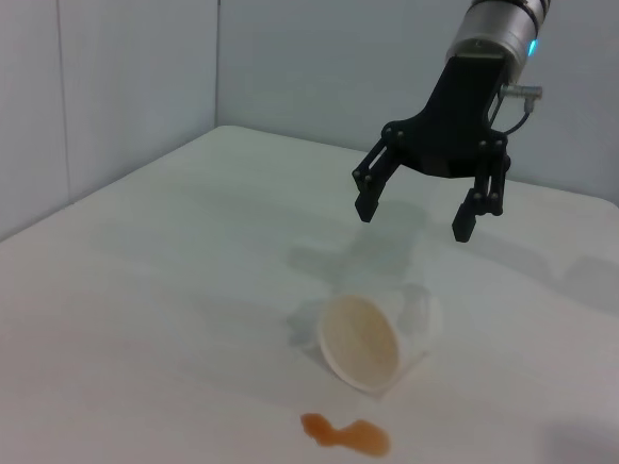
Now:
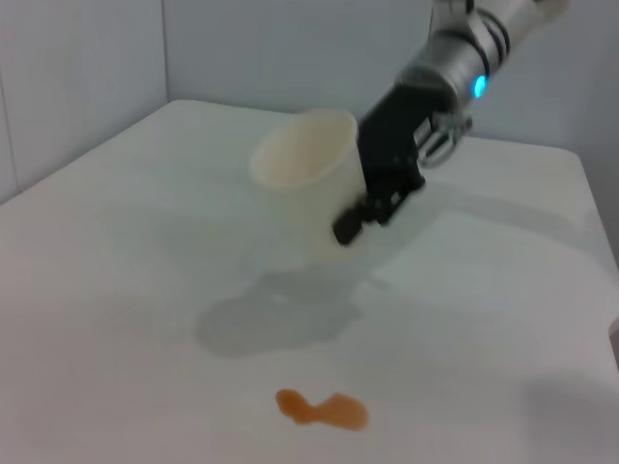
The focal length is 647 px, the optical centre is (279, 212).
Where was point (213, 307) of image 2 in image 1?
[246, 326]
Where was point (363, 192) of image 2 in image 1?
moved
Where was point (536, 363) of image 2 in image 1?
[560, 408]
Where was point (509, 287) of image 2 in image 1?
[538, 332]
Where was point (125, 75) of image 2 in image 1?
[177, 99]
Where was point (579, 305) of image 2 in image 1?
[607, 355]
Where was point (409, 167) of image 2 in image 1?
moved
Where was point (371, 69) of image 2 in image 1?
[414, 108]
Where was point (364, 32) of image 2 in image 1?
[410, 72]
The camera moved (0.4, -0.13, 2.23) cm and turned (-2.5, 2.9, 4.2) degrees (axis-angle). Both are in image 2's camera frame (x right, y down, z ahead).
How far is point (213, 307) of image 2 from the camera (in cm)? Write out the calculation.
Match in image 1: (246, 326)
Lens distortion: small
Without the rotation = (246, 326) rotated by (2.5, -2.9, -4.2) degrees = (221, 301)
Disparity in x = 221 − 213 = 8 px, too small to triangulate
Depth ≈ 51.7 cm
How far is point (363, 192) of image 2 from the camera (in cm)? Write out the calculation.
Match in image 1: it moved, so can't triangulate
Depth ≈ 41.3 cm
